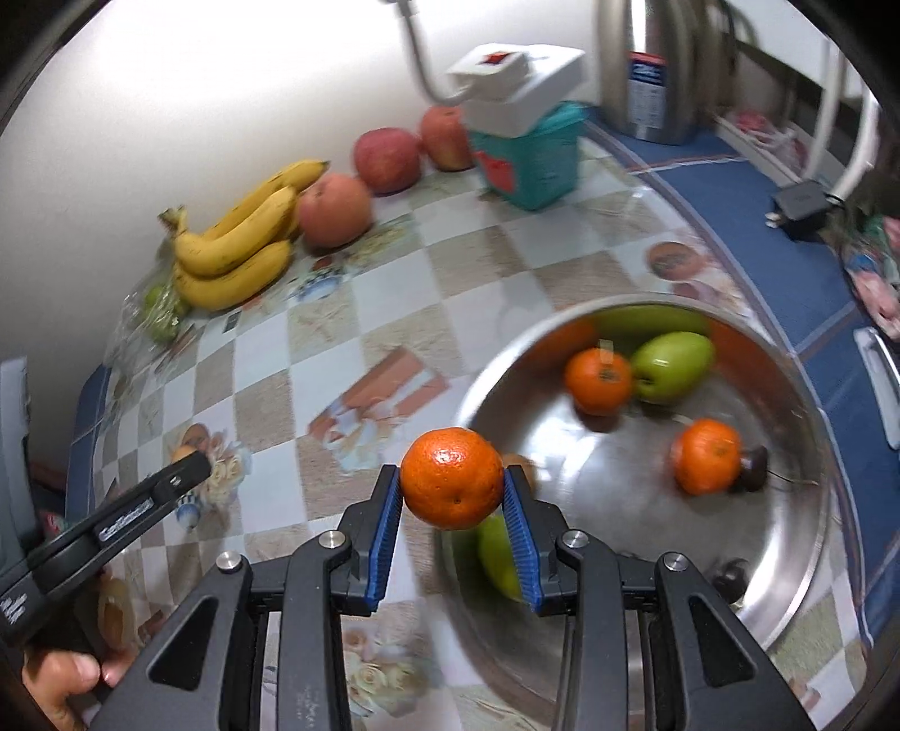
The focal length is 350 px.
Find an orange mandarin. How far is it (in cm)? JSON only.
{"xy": [450, 478], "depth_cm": 10.5}
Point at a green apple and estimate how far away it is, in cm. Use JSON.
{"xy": [671, 360], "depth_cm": 15.5}
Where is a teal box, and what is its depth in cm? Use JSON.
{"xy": [529, 158], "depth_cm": 21.0}
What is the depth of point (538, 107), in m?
0.169
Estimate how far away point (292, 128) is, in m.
0.284
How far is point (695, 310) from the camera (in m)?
0.160
